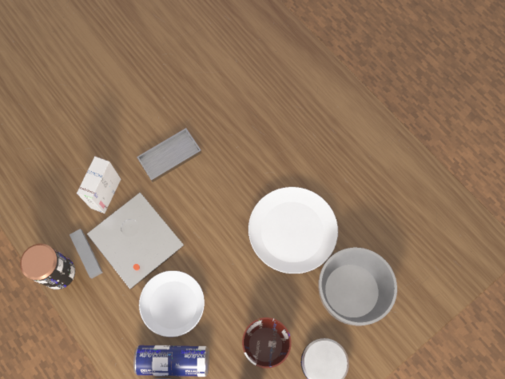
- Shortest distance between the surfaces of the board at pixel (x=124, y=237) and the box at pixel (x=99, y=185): 1.4 cm
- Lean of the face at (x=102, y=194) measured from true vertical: 0 degrees
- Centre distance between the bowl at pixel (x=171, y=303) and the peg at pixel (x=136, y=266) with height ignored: 10.3 cm
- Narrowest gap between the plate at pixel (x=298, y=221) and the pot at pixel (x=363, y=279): 1.0 cm
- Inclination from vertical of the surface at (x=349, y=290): 90 degrees
